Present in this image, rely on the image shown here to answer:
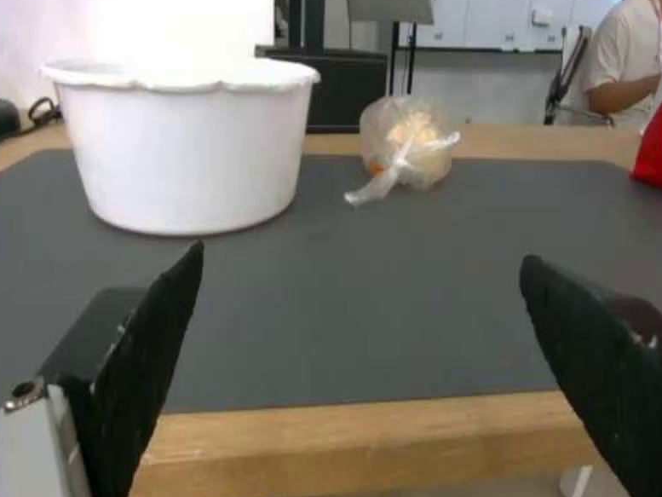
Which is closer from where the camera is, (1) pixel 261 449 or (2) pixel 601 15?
(1) pixel 261 449

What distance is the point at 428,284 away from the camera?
11.35 inches

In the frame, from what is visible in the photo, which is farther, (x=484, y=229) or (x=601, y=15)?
(x=601, y=15)

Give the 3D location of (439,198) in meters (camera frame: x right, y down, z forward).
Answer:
(0.111, -0.038, 0.427)

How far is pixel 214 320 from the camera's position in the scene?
241 millimetres

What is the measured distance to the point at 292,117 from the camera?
33.2 cm

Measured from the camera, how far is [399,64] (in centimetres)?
272.2

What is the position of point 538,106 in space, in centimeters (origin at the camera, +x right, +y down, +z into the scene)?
(159.5, -81.2, 320.3)

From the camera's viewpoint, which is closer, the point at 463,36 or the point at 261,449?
the point at 261,449

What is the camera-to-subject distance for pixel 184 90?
0.893ft

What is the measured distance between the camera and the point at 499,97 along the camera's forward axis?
10.304ft

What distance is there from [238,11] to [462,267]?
588mm

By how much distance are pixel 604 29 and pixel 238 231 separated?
87.06 inches

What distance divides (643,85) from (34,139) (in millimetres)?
2122

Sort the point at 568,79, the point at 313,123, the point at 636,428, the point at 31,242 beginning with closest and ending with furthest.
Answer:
1. the point at 636,428
2. the point at 31,242
3. the point at 313,123
4. the point at 568,79

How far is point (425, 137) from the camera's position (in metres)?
0.434

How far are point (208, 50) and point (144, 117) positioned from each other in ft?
1.669

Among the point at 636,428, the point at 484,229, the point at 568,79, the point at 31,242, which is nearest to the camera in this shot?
the point at 636,428

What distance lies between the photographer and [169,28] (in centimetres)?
71.8

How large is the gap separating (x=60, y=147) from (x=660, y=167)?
734 millimetres

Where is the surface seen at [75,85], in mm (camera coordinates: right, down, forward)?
(-171, -82, 277)

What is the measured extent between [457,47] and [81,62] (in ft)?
9.298

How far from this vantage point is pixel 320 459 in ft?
0.602
